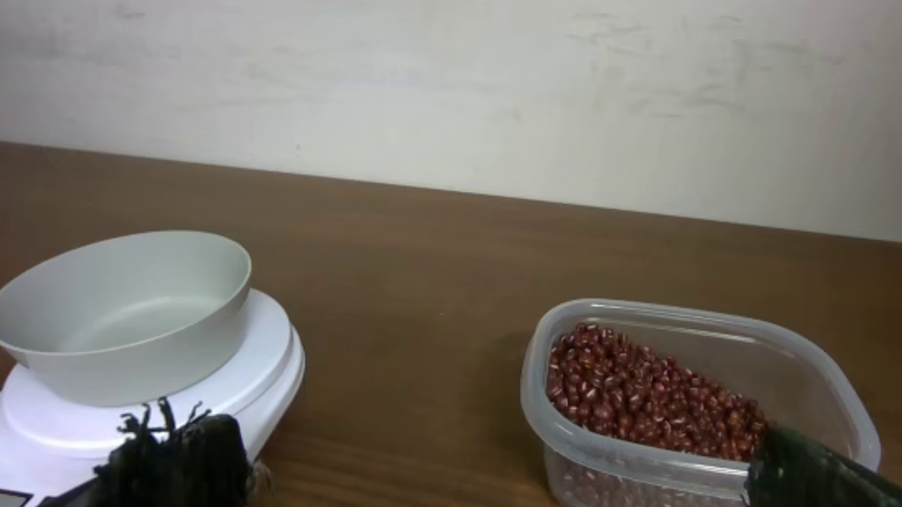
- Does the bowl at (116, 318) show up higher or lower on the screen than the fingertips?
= higher
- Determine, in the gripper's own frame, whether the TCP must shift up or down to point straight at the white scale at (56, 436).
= down
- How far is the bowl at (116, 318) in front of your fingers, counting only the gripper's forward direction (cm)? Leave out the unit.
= 20.3
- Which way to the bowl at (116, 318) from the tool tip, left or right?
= left
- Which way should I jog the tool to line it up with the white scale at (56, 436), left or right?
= left
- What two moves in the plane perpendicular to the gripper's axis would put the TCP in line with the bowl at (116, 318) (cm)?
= left by 24.1 / down by 9.9
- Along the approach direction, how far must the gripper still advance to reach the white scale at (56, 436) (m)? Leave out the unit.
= 0.120
